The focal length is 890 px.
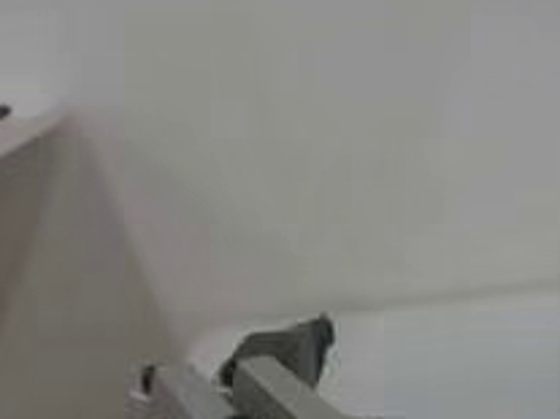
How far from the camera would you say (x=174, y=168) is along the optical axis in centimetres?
75.3

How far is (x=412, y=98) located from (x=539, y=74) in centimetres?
10.1

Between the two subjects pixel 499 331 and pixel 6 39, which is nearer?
pixel 499 331

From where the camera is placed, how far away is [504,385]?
59.6 centimetres

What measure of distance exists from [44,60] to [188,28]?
0.393ft

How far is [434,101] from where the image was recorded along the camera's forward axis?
683mm

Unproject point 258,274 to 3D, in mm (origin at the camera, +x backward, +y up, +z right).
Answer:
(-769, -53, -14)

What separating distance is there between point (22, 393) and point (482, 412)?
45.3 cm

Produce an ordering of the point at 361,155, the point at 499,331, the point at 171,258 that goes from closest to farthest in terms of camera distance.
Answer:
1. the point at 499,331
2. the point at 361,155
3. the point at 171,258

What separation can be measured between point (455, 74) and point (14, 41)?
1.139 ft

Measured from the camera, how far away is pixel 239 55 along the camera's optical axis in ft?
2.321

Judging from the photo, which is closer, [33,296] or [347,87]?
[347,87]

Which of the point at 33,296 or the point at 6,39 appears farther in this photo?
the point at 33,296

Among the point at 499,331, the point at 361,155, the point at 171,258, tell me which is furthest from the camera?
the point at 171,258

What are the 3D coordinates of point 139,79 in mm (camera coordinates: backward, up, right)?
(-734, 103, -107)

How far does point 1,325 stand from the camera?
0.844 metres

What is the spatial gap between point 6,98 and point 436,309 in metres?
0.382

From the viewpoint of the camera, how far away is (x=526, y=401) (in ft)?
1.882

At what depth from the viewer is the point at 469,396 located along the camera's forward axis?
1.947 ft

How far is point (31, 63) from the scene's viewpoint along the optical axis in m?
0.750

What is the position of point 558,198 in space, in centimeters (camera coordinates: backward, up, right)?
(-68.5, 0.7, 22.0)

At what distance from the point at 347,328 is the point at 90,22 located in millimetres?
312

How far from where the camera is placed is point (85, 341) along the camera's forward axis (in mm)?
831
